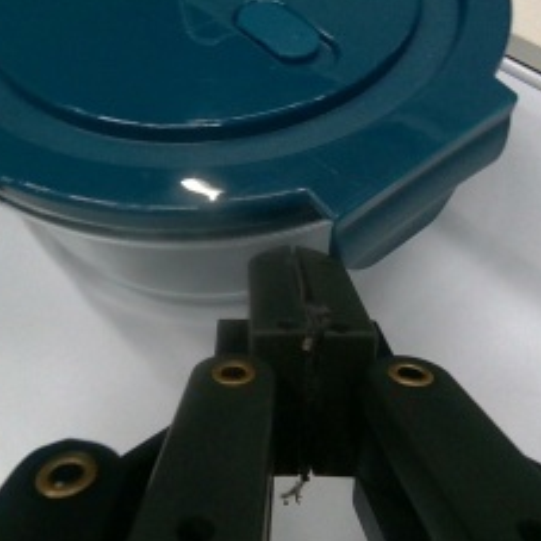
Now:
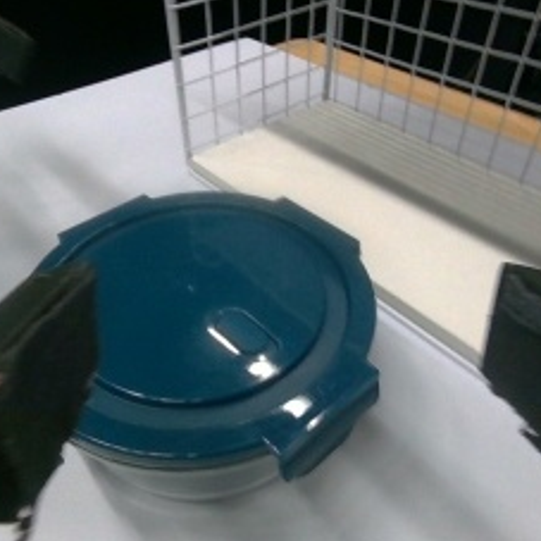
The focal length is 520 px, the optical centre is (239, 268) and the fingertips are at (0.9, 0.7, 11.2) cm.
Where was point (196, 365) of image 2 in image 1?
[195, 75]
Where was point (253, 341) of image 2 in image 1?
[296, 43]
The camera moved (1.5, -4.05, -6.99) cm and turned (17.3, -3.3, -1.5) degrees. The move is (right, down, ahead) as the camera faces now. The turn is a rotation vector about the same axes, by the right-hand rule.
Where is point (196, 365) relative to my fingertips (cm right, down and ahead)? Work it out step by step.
In image 1: (195, 75)
Lens distortion: small
Without the rotation = (195, 75) rotated by (-17.3, 3.3, 1.5) degrees = (230, 240)
Disparity in y = 240 - 365 = -125 px
Pixels from centre = 240 - 268 = -28 px
Depth = (focal length * move down - pixels from centre * move ahead) / disparity = (520 * (-4.05) - (-28) * (-6.99)) / (-125) = (-2106 - 195.72) / (-125) = -2301.72 / (-125) = 18.4 cm
Right of the camera = (x - centre x) * depth / focal length = (196 - 239) * 18.4 / 520 = -1.5 cm
Down from the camera = (y - centre y) * depth / focal length = (365 - 268) * 18.4 / 520 = 3.4 cm
From the fingertips = (right, down, depth) - fingertips = (-1.5, 3.4, 18.4) - (0.9, 0.7, 11.2) = (-2.4, 2.7, 7.2) cm
Between the fingers? no
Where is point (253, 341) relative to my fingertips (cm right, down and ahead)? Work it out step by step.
In image 1: (296, 43)
Lens distortion: small
Without the rotation = (296, 43) rotated by (-17.3, 3.3, 1.5) degrees = (325, 213)
Disparity in y = 213 - 341 = -128 px
Pixels from centre = 213 - 268 = -55 px
Depth = (focal length * move down - pixels from centre * move ahead) / disparity = (520 * (-4.05) - (-55) * (-6.99)) / (-128) = (-2106 - 384.45) / (-128) = -2490.45 / (-128) = 19.5 cm
Right of the camera = (x - centre x) * depth / focal length = (253 - 239) * 19.5 / 520 = 0.5 cm
Down from the camera = (y - centre y) * depth / focal length = (341 - 268) * 19.5 / 520 = 2.7 cm
From the fingertips = (right, down, depth) - fingertips = (0.5, 2.7, 19.5) - (0.9, 0.7, 11.2) = (-0.4, 2.0, 8.3) cm
Between the fingers? no
